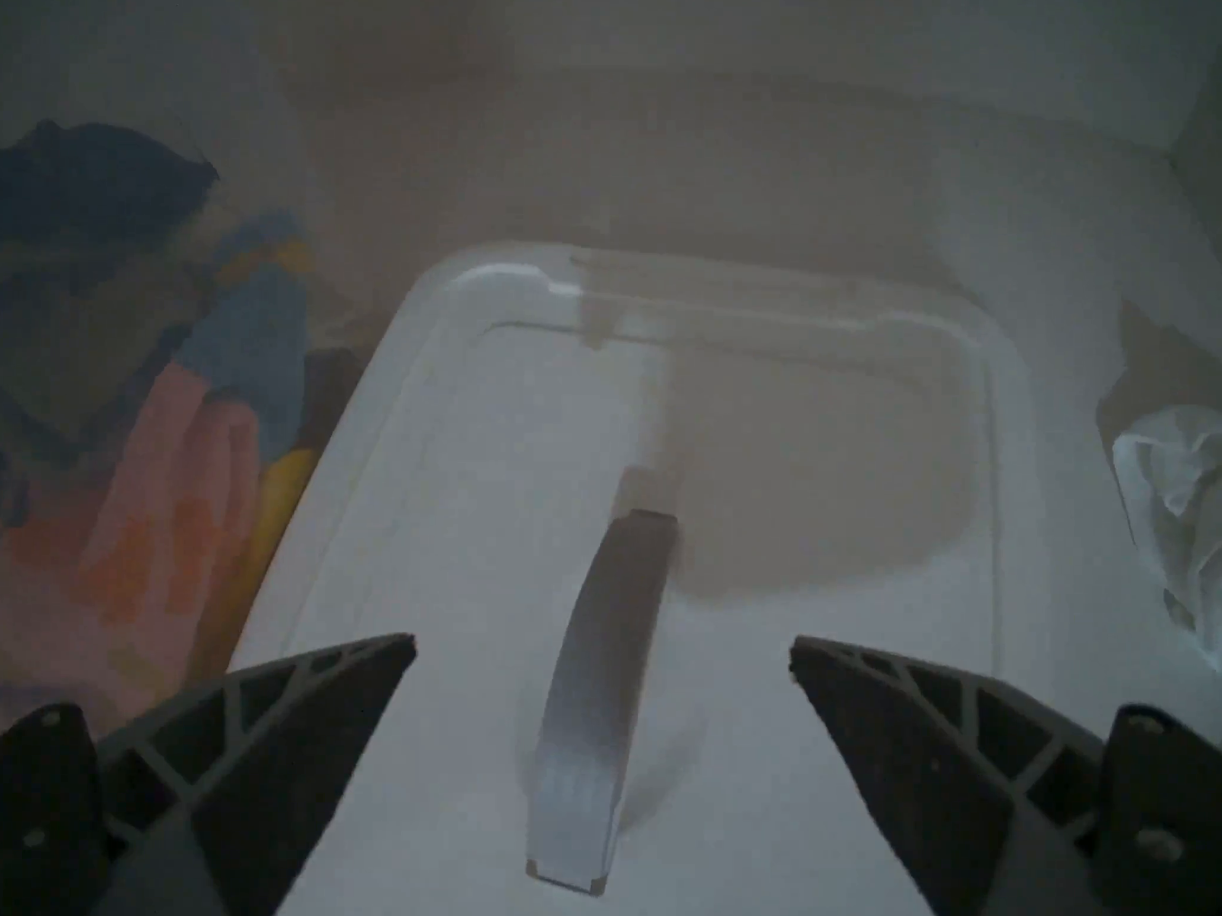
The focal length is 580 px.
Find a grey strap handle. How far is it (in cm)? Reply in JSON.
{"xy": [598, 688], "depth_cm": 16.1}
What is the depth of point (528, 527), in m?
0.231
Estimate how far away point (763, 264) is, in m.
0.286
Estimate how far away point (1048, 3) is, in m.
0.258
